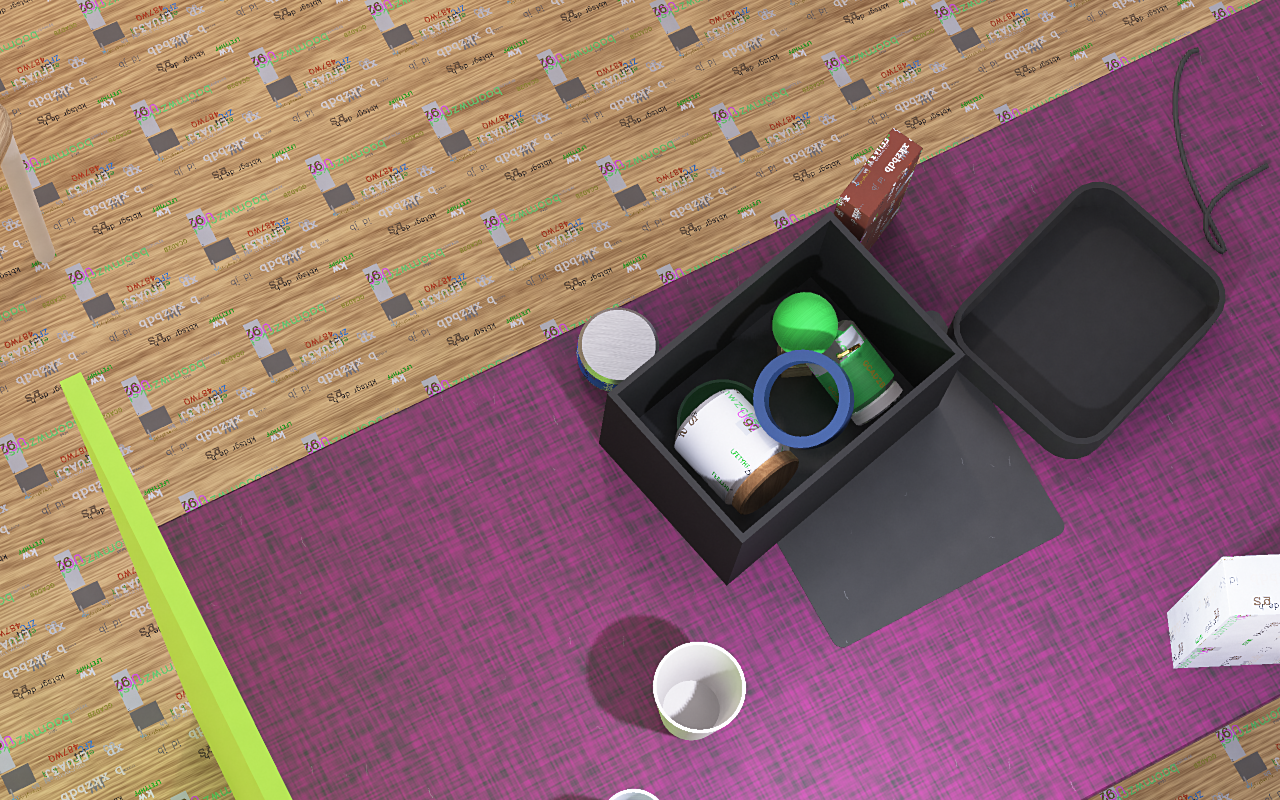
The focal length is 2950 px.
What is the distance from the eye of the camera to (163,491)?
3959mm

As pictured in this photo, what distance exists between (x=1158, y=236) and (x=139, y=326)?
5.010 ft

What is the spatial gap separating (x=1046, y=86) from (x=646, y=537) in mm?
1441

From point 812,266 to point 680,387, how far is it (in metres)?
0.188

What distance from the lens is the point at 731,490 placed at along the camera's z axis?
295.4 cm

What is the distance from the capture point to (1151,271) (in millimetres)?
3159

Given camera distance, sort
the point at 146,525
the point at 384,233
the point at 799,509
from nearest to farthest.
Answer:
1. the point at 146,525
2. the point at 799,509
3. the point at 384,233

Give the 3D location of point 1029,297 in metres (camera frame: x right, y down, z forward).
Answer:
(0.415, -0.109, 3.141)

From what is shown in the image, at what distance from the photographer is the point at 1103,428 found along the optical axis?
3.102 metres

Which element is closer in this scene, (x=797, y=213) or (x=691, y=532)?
(x=691, y=532)

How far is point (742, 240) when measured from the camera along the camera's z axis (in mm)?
4121

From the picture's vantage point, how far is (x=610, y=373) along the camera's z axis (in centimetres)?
305.4

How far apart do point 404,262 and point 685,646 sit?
131.2 cm

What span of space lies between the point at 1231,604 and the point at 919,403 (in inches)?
14.93

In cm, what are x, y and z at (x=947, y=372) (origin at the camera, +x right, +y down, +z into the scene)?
(30.7, -2.7, 294.9)

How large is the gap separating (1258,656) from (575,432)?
736 mm

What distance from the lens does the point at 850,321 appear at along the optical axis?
3.039m

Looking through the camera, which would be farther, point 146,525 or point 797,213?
point 797,213

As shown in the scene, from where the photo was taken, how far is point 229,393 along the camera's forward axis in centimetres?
400.7

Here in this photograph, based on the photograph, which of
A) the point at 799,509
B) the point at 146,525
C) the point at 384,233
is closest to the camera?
the point at 146,525

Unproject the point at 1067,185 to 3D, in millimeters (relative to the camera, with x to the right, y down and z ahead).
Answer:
(462, -232, 3188)

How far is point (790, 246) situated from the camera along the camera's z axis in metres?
2.963
